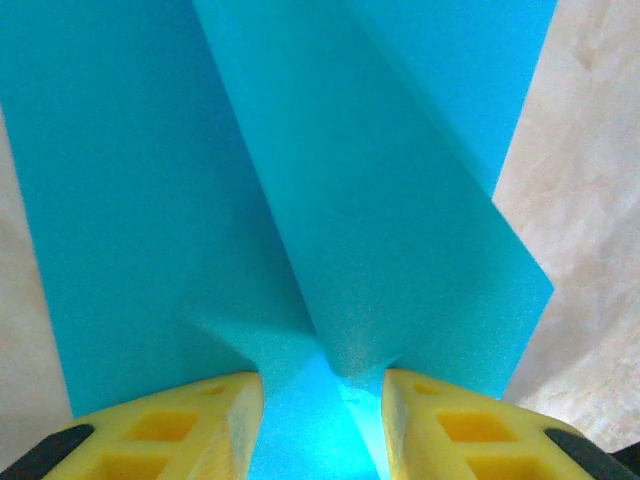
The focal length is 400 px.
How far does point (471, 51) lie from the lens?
3.13 inches

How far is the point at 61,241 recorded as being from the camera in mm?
58

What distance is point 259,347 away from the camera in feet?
0.273

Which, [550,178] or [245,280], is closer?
[245,280]

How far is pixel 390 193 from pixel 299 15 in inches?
1.51

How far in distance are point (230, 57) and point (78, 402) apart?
65 mm

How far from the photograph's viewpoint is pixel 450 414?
0.071 m

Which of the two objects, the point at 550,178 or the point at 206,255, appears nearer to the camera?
the point at 206,255

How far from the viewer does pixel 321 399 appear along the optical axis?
0.325 feet

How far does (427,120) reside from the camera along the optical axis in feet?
0.266

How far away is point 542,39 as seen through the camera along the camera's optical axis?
0.091m

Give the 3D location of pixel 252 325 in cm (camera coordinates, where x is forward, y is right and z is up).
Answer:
(8.0, -1.2, -1.7)

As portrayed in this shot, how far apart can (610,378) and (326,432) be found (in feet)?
0.756

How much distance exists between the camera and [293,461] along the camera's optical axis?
104 millimetres

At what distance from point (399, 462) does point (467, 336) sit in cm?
4.5

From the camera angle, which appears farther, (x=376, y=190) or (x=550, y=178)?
(x=550, y=178)

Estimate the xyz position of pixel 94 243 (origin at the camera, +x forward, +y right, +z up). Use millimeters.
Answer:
(60, -34, 0)

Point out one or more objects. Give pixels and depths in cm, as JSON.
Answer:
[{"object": "sheet", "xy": [350, 201], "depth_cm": 8.0}]
